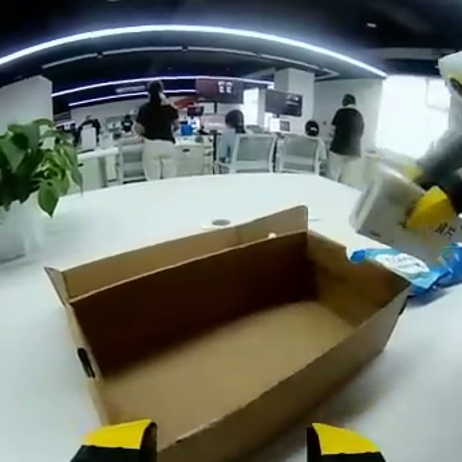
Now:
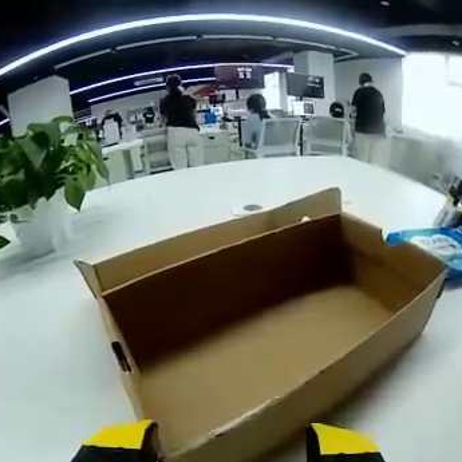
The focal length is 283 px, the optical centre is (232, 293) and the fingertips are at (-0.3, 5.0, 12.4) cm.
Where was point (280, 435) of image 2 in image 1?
[240, 446]
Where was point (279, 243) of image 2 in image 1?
[244, 258]
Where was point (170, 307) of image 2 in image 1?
[136, 316]
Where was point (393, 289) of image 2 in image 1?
[355, 305]
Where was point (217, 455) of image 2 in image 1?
out of view
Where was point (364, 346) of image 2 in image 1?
[324, 359]
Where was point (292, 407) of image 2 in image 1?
[250, 418]
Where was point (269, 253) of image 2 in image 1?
[235, 268]
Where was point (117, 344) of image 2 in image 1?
[82, 351]
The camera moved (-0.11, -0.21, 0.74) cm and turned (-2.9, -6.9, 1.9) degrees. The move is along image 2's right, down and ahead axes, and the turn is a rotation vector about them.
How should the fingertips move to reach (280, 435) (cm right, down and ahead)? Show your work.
In image 1: (240, 446)
Lens distortion: too large to triangulate
Depth by eye ≈ 17.5 cm
Right of the camera ≈ 3.3 cm
Down from the camera ≈ 9.8 cm
Offset = (right, down, depth) − fingertips = (3.3, 9.8, 17.5) − (-0.3, 5.0, 12.4) = (3.6, 4.8, 5.1) cm
Between the fingers? no
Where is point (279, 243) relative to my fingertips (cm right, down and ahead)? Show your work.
In image 1: (244, 258)
Lens distortion: small
Without the rotation = (244, 258) rotated by (2.9, 6.9, -1.9) degrees = (277, 242)
Shift in x = 277 − 279 = -2 px, too small to triangulate
Depth by eye ≈ 29.9 cm
Right of the camera ≈ 5.1 cm
Down from the camera ≈ -5.5 cm
Offset = (right, down, depth) − fingertips = (5.1, -5.5, 29.9) − (-0.3, 5.0, 12.4) = (5.4, -10.5, 17.5) cm
Between the fingers? no
